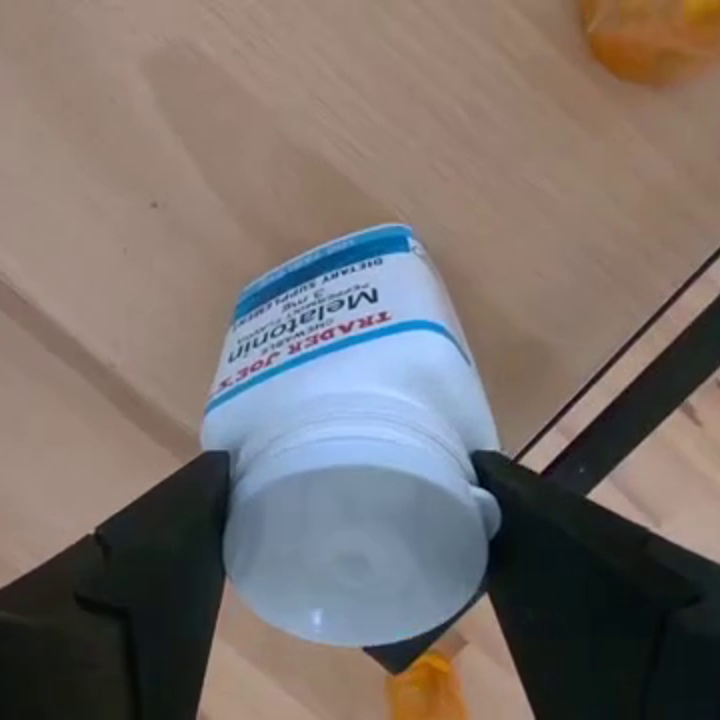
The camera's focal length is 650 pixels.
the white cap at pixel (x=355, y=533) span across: 36 millimetres
